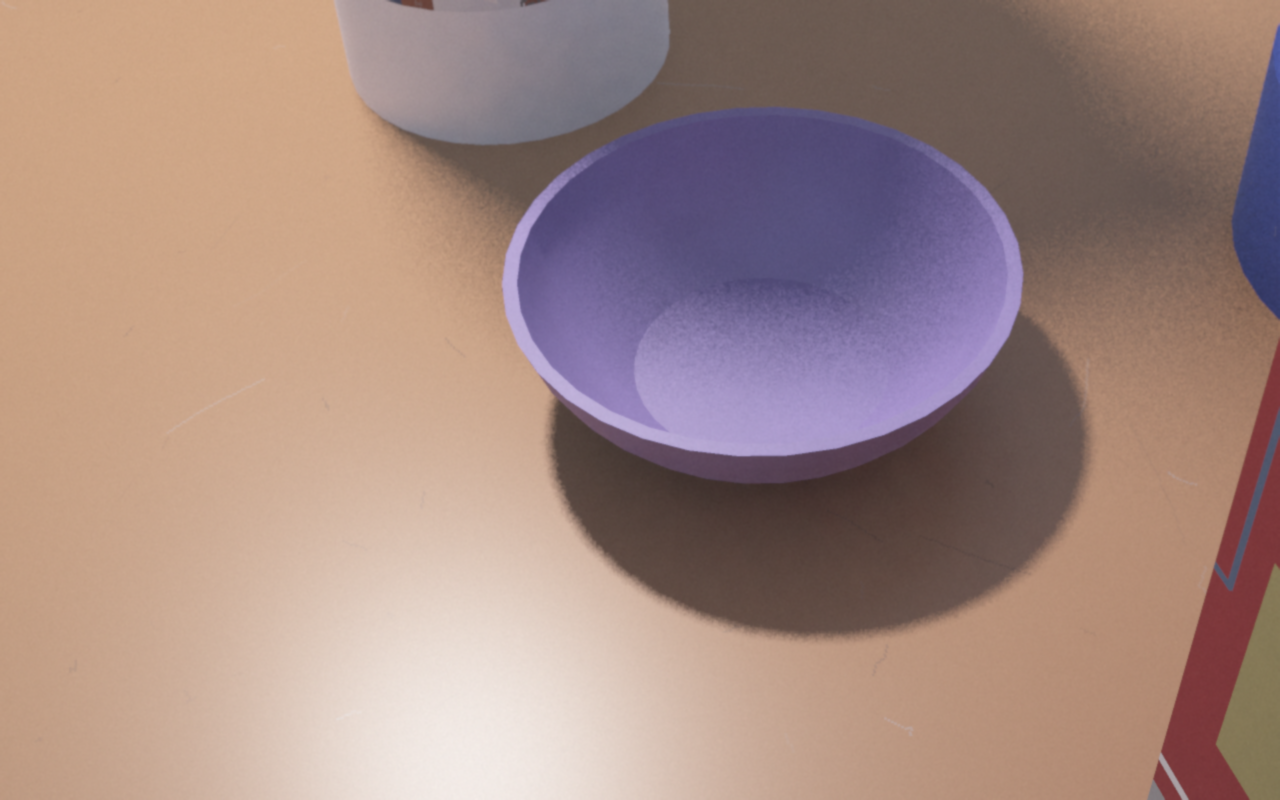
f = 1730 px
Find the depth of the bowl at [762, 291]. [inches] Round it. Number only.
16

Any idea how far the bowl at [762, 291] is from the spot at pixel [1138, 316]? [inches] Round it. Number only.
3

How much distance separates the camera from the spot at pixel [712, 245]? [inches] Round it. Number only.
16

what is distance between the spot at pixel [491, 258] and the spot at pixel [1036, 257]
[inches] Round it. Number only.
5

Depth of the spot at pixel [1036, 257] from the viewer? [inches] Round it. Number only.
16

